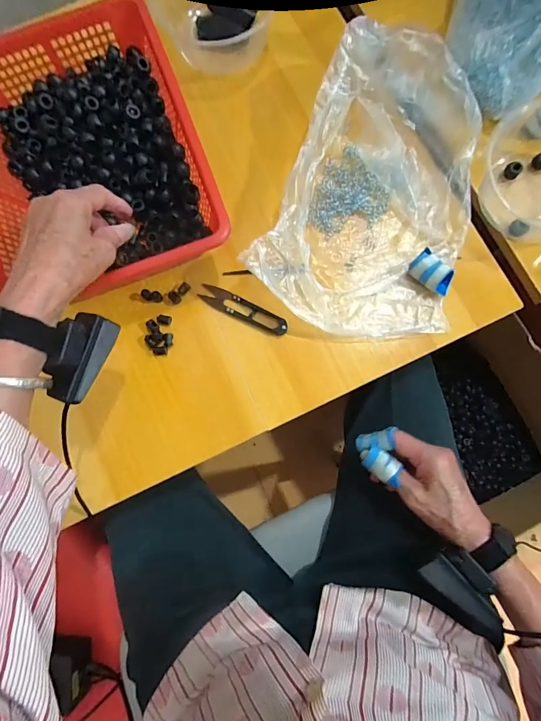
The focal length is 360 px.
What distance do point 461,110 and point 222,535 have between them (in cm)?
54.0

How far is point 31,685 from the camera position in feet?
0.582

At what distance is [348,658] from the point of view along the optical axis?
0.979ft

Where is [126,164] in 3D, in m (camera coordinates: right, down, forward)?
(-0.152, -0.209, 0.383)

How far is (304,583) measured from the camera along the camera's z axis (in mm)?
426

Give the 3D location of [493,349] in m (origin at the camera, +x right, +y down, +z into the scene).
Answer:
(0.453, -0.022, 0.733)

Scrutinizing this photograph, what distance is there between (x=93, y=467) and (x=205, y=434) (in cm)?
11.7

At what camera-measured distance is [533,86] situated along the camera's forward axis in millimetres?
366

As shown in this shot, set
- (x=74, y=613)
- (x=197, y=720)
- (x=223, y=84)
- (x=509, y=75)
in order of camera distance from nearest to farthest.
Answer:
(x=197, y=720) → (x=509, y=75) → (x=223, y=84) → (x=74, y=613)

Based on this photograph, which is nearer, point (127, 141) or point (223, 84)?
point (127, 141)

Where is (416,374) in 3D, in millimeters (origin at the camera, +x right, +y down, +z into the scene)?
(179, 17, 443)

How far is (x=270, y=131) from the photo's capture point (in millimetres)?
424

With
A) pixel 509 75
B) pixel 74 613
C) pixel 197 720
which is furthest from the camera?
pixel 74 613

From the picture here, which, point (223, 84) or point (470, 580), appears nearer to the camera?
point (470, 580)

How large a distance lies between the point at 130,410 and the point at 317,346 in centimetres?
20.8

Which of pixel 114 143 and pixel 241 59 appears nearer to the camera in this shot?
pixel 114 143

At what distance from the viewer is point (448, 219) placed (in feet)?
1.266

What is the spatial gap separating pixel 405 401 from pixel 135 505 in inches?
13.84

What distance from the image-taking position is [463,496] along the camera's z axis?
0.334 m

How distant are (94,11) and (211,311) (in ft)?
1.085

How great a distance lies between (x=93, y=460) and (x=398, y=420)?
0.335m

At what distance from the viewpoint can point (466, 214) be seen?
0.375 m

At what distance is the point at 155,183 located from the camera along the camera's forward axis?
388 millimetres
